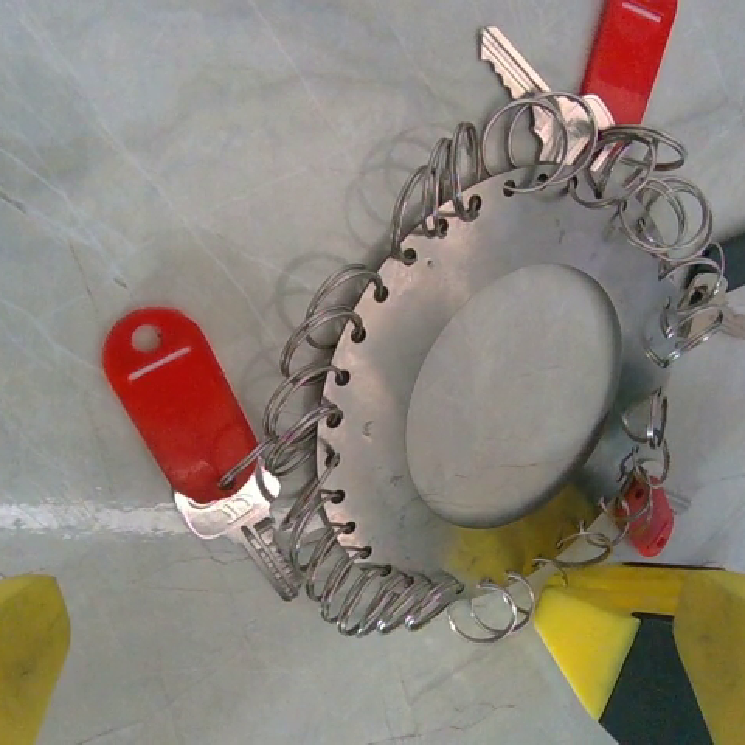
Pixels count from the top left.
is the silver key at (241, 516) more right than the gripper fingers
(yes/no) no
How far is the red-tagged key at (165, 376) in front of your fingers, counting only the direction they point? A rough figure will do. Something like 50 mm.
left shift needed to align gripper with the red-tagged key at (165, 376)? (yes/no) yes
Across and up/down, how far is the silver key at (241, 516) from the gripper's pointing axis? The gripper should go 32 mm left and 28 mm down.
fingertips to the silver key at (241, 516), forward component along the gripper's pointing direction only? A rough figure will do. Roughly 56 mm ahead of the tips.
